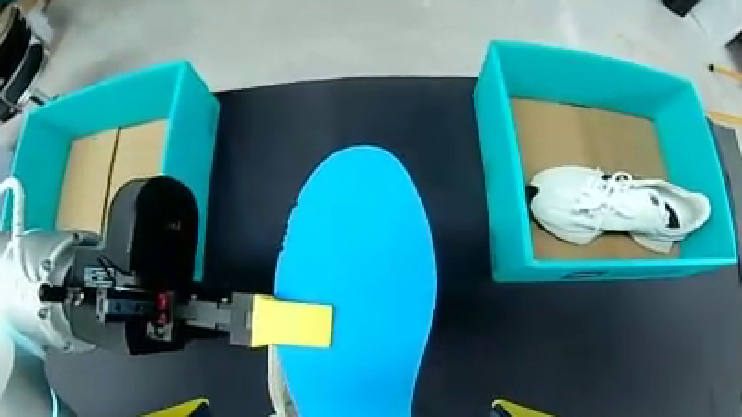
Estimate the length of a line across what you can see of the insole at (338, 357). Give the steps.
Physical size ≈ 7.6 cm
Edges: (280, 357), (421, 357)
Size in the image = 421 - 280 = 141 px
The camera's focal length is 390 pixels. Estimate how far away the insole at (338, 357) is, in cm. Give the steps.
Depth = focal length · physical size / size in the image = 390 · 7.6 / 141 = 21.0 cm
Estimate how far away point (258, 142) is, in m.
0.566
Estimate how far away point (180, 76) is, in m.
0.442
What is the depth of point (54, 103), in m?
0.474
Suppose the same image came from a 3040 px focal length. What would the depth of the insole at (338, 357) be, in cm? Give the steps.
Depth = focal length · physical size / size in the image = 3040 · 7.6 / 141 = 163.9 cm
